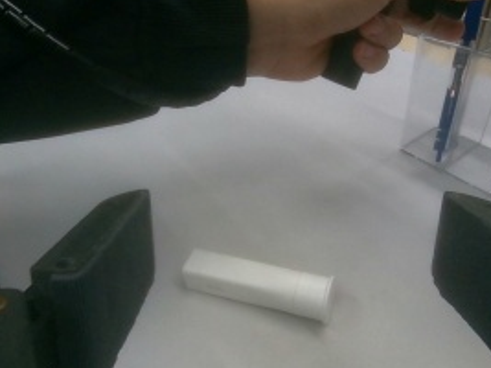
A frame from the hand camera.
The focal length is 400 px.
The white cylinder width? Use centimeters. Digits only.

2.4

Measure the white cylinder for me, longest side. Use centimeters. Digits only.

8.9

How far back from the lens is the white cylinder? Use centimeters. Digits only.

22.5

